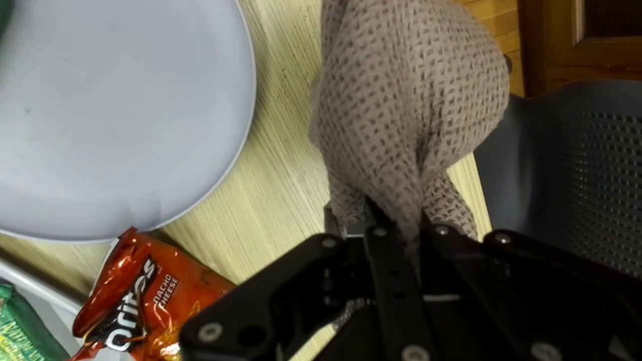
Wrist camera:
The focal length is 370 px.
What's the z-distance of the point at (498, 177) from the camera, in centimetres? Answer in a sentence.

In this image, the depth of the point at (498, 177) is roughly 73.7 centimetres.

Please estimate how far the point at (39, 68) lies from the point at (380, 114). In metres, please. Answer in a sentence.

The straight-line distance between the point at (39, 68) and the point at (380, 114) is 0.266 metres.

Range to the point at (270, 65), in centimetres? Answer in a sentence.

The estimated depth of the point at (270, 65) from the camera is 30.5 centimetres.

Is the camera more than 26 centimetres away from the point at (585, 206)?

yep

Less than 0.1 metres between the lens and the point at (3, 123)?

nope

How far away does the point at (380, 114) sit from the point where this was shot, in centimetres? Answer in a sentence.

The point at (380, 114) appears at a camera distance of 13.6 centimetres.

